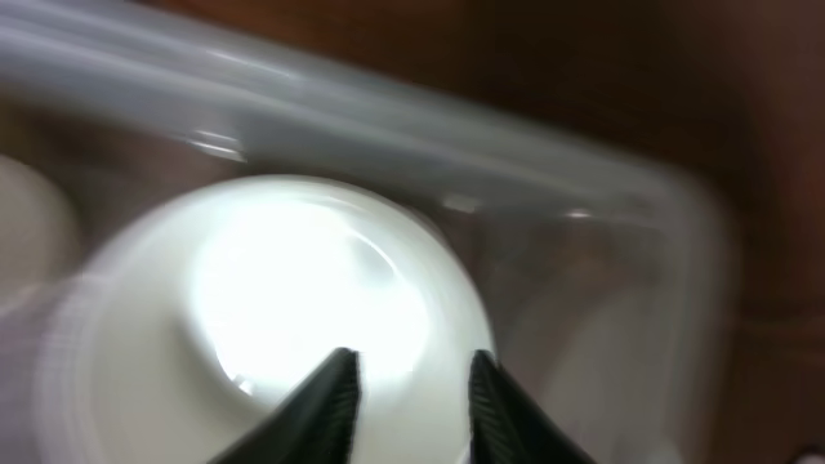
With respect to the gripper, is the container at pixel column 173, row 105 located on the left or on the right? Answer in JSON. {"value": "left"}
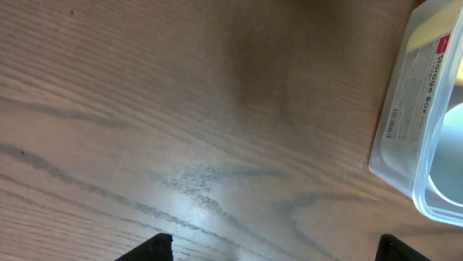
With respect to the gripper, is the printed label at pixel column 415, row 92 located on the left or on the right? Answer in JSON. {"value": "right"}
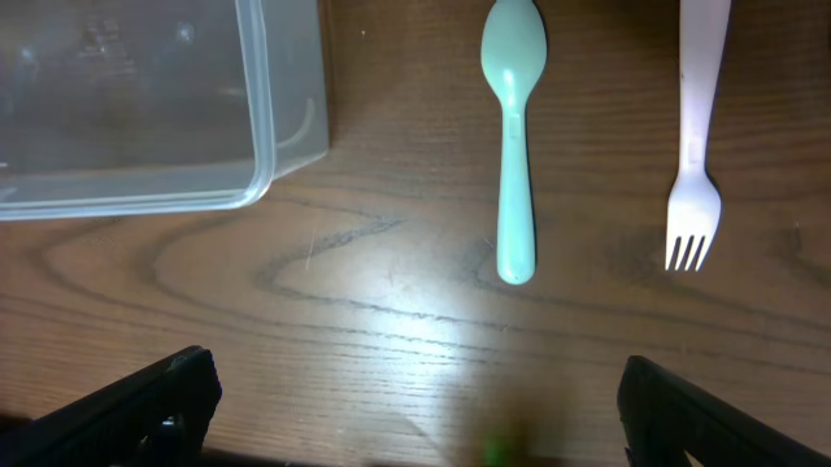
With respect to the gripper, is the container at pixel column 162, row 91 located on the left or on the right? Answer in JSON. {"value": "left"}
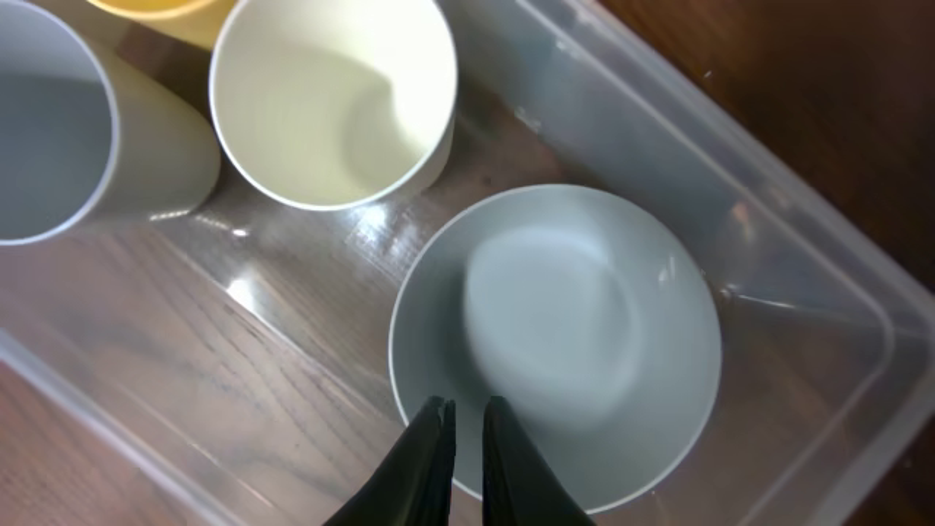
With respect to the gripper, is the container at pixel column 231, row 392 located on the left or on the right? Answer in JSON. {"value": "left"}
